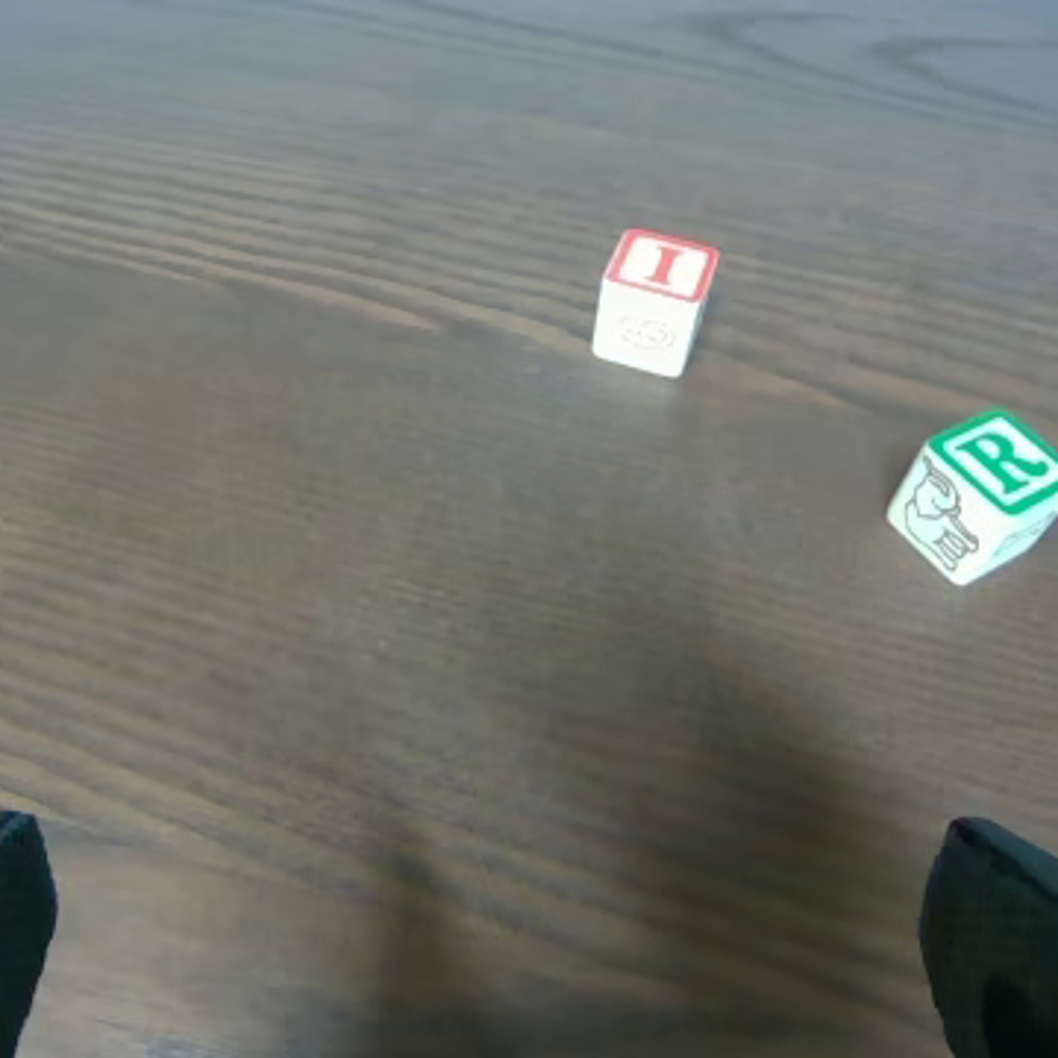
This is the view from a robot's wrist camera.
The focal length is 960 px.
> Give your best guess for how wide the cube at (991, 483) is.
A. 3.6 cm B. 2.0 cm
A
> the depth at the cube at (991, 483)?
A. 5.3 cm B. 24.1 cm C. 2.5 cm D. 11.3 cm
B
